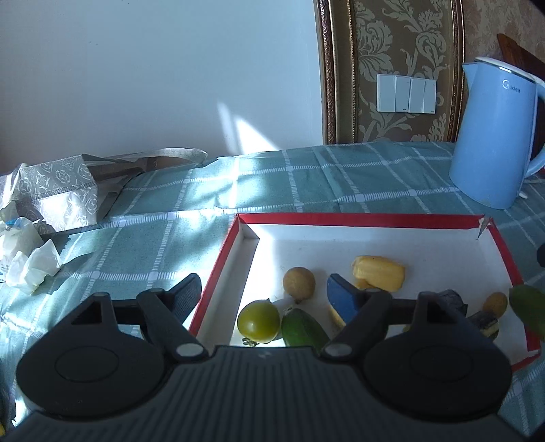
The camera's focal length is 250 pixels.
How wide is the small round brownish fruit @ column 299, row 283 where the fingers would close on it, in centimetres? 2.9
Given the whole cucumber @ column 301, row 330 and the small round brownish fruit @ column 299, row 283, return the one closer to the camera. whole cucumber
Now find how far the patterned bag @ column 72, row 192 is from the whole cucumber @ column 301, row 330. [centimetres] 40.9
